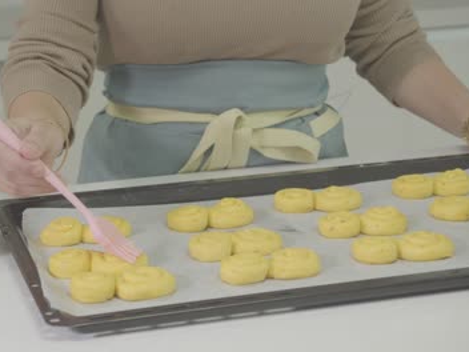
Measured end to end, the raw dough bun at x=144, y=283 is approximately 0.2 ft.
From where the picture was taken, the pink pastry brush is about 5.7 ft away.
